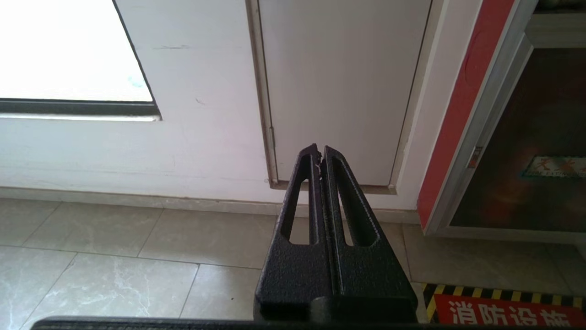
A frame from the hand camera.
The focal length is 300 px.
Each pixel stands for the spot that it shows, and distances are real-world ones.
[INFO] the point at (501, 211) ↔ the point at (175, 92) distance: 49 inches
[INFO] distance the point at (46, 197) to the point at (456, 97): 80 inches
[INFO] the point at (456, 97)-the point at (175, 92) closer to camera: the point at (456, 97)
[INFO] depth of the point at (296, 127): 46 inches
[INFO] the point at (194, 27) depth (from camera): 37 inches
[INFO] viewer distance to the point at (501, 211): 41 inches
[INFO] dist the point at (194, 27) to the point at (296, 127): 19 inches
[INFO] the point at (315, 116) depth from viewpoint: 44 inches
